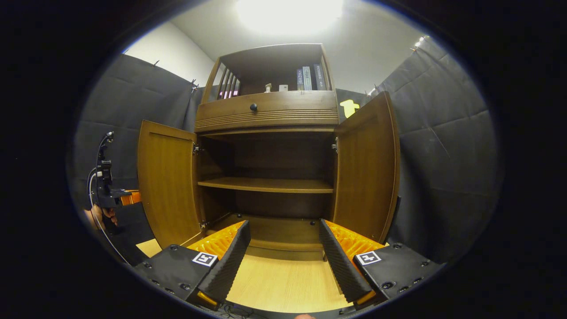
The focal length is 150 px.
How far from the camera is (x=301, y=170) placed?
2.759ft

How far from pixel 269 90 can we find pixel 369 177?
2.470 ft

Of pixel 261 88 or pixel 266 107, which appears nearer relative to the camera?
pixel 266 107

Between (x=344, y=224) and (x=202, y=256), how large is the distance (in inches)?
14.60

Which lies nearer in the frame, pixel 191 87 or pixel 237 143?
pixel 237 143

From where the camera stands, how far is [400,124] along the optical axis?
0.749m

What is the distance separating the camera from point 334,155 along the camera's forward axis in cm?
45.5

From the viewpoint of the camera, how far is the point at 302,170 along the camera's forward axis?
0.840 meters

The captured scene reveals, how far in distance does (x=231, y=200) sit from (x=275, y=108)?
2.293ft

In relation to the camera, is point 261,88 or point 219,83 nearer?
point 219,83

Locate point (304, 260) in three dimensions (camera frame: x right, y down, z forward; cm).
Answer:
(8.8, 49.6, 49.1)

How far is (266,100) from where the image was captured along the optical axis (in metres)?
0.464

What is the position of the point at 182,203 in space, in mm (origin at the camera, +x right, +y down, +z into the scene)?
(-402, 181, 434)

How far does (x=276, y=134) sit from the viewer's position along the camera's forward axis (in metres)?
0.514

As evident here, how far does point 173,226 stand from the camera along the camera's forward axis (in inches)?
14.28

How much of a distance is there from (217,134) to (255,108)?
18.5 centimetres

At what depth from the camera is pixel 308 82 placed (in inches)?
23.38
